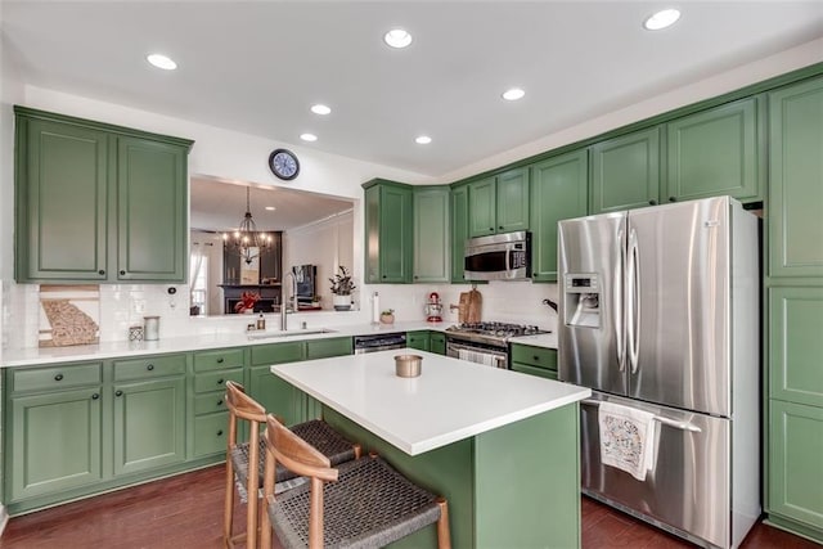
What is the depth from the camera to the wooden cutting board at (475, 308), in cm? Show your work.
Edges: (474, 288), (472, 323)
Actual size across the line of sight ≈ 39.5 cm
Size in pixels = √((474 − 472)² + (323 − 288)²) = 35 px
Focal length ≈ 390 px
Distance = focal length × actual size ÷ size in pixels = 390 × 39.5 ÷ 35 = 440.1 cm
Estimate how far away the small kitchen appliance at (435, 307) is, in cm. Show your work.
Edges: (434, 291), (434, 322)
Actual size across the line of sight ≈ 37.4 cm
Size in pixels = 322 − 291 = 31 px
Distance = focal length × actual size ÷ size in pixels = 390 × 37.4 ÷ 31 = 470.5 cm
